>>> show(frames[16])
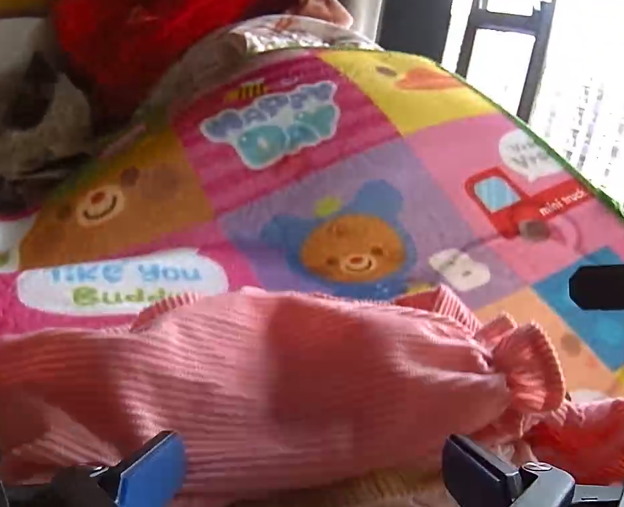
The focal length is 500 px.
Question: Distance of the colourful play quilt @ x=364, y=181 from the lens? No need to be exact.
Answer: Approximately 45 centimetres

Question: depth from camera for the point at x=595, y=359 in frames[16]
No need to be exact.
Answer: Approximately 30 centimetres

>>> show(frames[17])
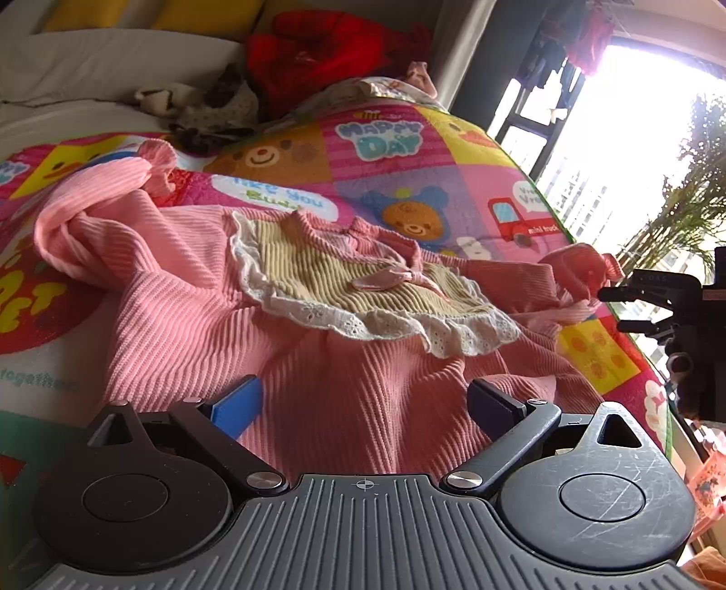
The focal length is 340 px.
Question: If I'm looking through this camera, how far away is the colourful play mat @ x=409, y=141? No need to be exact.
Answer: Approximately 50 centimetres

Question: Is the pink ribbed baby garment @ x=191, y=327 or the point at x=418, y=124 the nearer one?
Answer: The pink ribbed baby garment @ x=191, y=327

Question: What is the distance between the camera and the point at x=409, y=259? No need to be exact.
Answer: Approximately 34 centimetres

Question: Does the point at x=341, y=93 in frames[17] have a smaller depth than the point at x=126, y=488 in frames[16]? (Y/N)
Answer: N

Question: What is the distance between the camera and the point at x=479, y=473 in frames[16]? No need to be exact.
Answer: Approximately 10 centimetres

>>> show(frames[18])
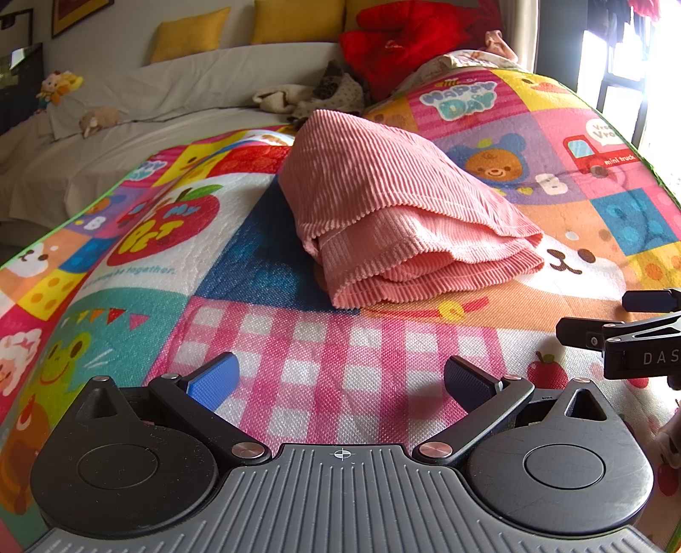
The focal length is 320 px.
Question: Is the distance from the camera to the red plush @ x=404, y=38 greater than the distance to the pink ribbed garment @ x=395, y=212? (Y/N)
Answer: Y

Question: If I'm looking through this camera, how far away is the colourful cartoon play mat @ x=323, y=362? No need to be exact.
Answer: Approximately 16 centimetres

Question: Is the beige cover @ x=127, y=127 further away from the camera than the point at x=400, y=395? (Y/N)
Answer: Y

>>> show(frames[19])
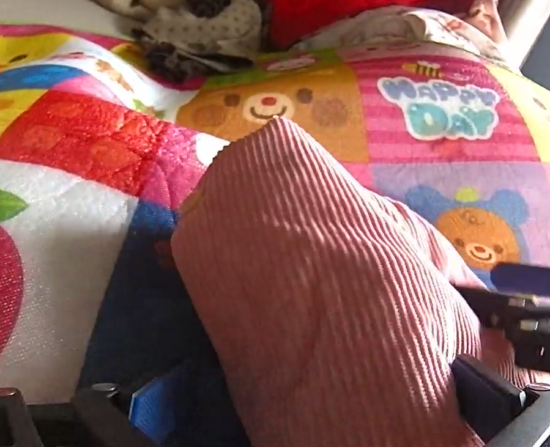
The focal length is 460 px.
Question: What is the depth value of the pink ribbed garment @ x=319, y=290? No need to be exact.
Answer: Approximately 13 centimetres

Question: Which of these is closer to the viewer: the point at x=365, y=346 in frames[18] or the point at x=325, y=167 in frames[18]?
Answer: The point at x=365, y=346 in frames[18]

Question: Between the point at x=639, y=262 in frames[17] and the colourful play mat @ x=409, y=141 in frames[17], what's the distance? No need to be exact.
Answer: Approximately 173 centimetres

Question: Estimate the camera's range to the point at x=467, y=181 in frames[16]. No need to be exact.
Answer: Approximately 44 centimetres

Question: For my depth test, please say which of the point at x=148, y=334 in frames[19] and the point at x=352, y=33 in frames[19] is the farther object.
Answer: The point at x=352, y=33 in frames[19]

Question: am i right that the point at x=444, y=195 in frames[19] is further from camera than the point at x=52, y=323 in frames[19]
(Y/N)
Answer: Y

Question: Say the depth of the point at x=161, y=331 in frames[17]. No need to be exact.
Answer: Approximately 12 centimetres

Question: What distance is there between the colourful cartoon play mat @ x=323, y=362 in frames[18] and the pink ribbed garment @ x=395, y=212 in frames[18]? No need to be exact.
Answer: Approximately 9 centimetres

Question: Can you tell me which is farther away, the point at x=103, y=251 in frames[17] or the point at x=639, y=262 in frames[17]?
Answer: The point at x=639, y=262 in frames[17]

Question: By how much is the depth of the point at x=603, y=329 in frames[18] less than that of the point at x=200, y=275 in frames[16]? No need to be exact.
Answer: 22 centimetres

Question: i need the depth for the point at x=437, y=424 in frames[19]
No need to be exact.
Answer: Approximately 11 centimetres

